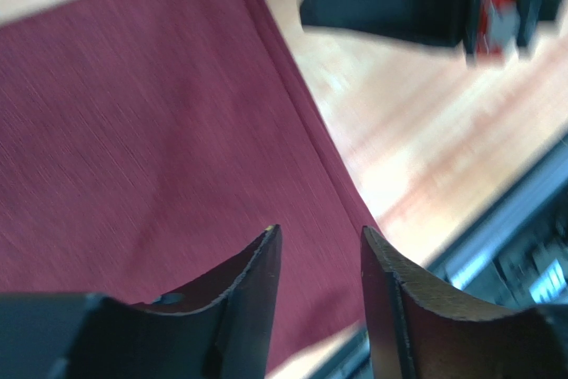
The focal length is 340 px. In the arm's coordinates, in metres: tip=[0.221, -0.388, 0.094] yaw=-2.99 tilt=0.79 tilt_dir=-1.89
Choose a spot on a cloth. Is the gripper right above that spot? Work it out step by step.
Cloth: pixel (160, 150)
Going straight down, the gripper lands at: (270, 200)
Gap right in the image ≈ -0.063 m
Gap up in the image ≈ 0.034 m
Image right, in the arm's axes = (cos(yaw), sin(yaw)) = (cos(-2.99), sin(-2.99)) = (-0.989, -0.151)
Image up, in the arm's axes = (-sin(yaw), cos(yaw)) = (0.151, -0.989)
Move = gap right · image right + gap up · image up = -0.063 · (-0.989, -0.151) + 0.034 · (0.151, -0.989) = (0.067, -0.024) m
Goal = tip + move = (0.221, -0.388) + (0.067, -0.024) = (0.288, -0.412) m
Distance to move = √(0.067² + (-0.024)²) = 0.071 m
Lined up (within 0.02 m)? 0.071 ≥ 0.02, so no
